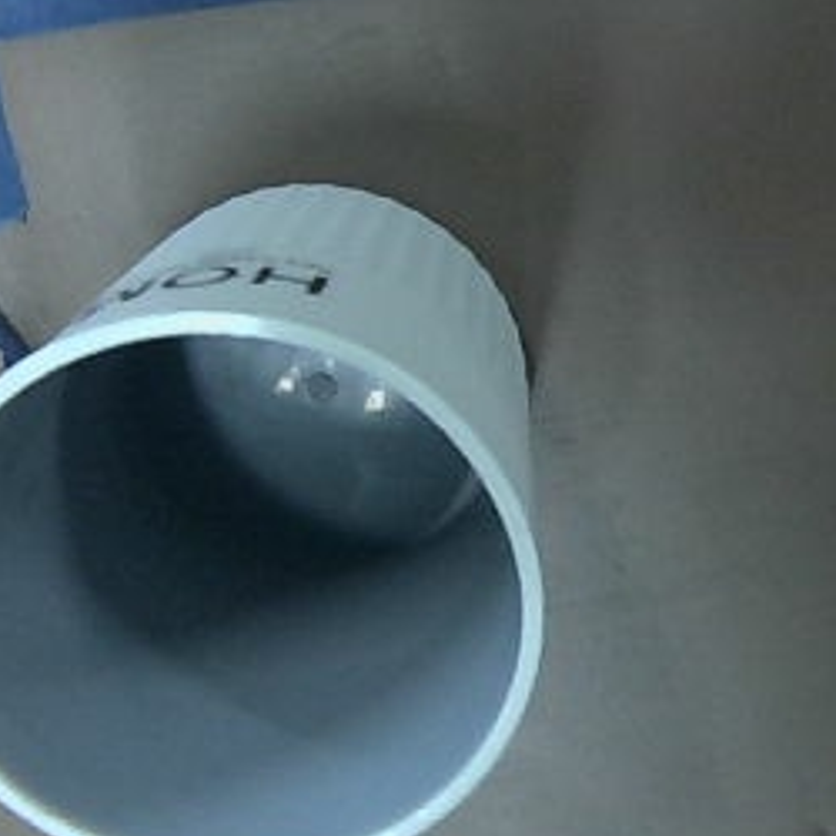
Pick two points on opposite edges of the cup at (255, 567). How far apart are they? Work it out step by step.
True span ≈ 8.2 cm
Edge pixels: (3, 371), (497, 755)
Span in pixels = sqrt((497 - 3)^2 + (755 - 371)^2) = 626 px
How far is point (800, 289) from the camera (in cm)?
29.5
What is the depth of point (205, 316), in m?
0.195
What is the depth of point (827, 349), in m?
0.299
